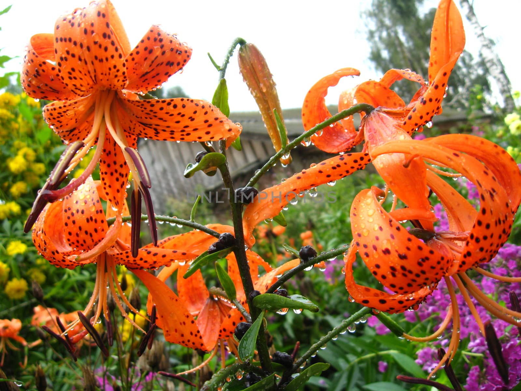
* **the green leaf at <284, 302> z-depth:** 0.268m
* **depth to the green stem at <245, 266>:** 0.300m
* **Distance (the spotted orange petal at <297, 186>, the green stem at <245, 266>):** 0.054m
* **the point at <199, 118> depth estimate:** 0.297m
